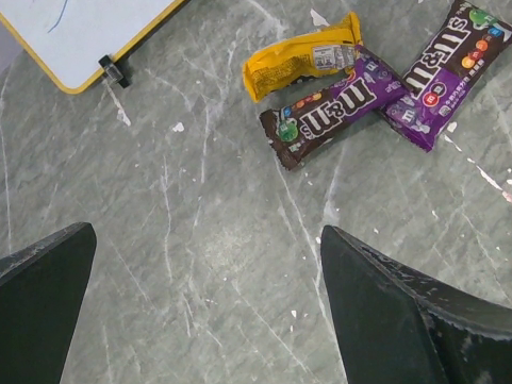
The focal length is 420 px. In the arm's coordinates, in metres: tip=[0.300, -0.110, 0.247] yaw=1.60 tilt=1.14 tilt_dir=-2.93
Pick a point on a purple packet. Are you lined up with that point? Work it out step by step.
Purple packet: at (471, 39)
Going straight down, the gripper lands at: (331, 263)
Offset right in the image ≈ 0.122 m
Offset up in the image ≈ 0.169 m
Image right, in the arm's axes = (cos(yaw), sin(yaw)) = (cos(1.60), sin(1.60)) = (-0.029, 1.000)
Image up, in the arm's axes = (-sin(yaw), cos(yaw)) = (-1.000, -0.029)
Move = offset right × image right + offset up × image up = 0.122 × (-0.029, 1.000) + 0.169 × (-1.000, -0.029) = (-0.173, 0.117) m
New position = tip + move = (0.300, -0.110) + (-0.173, 0.117) = (0.127, 0.007) m
Distance to move = √((-0.173)² + 0.117²) = 0.209 m
Lined up (within 0.02 m)? 0.209 ≥ 0.02, so no
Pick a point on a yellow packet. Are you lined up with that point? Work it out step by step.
Yellow packet: at (312, 55)
Going straight down, the gripper lands at: (331, 263)
Offset right in the image ≈ 0.000 m
Offset up in the image ≈ 0.178 m
Image right, in the arm's axes = (cos(yaw), sin(yaw)) = (cos(1.60), sin(1.60)) = (-0.029, 1.000)
Image up, in the arm's axes = (-sin(yaw), cos(yaw)) = (-1.000, -0.029)
Move = offset right × image right + offset up × image up = 0.000 × (-0.029, 1.000) + 0.178 × (-1.000, -0.029) = (-0.178, -0.005) m
New position = tip + move = (0.300, -0.110) + (-0.178, -0.005) = (0.122, -0.115) m
Distance to move = √((-0.178)² + (-0.005)²) = 0.178 m
Lined up (within 0.02 m)? 0.178 ≥ 0.02, so no
